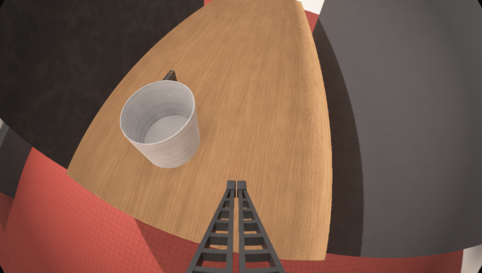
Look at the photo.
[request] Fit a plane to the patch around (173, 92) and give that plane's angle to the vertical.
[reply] ~2°
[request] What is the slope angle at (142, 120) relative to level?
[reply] ~88°
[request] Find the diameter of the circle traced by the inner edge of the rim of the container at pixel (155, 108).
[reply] ~0.118 meters
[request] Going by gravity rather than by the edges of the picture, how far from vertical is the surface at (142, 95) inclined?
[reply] ~2°
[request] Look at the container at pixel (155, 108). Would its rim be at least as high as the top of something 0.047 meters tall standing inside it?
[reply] yes
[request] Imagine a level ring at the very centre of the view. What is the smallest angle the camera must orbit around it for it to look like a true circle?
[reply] ~31°
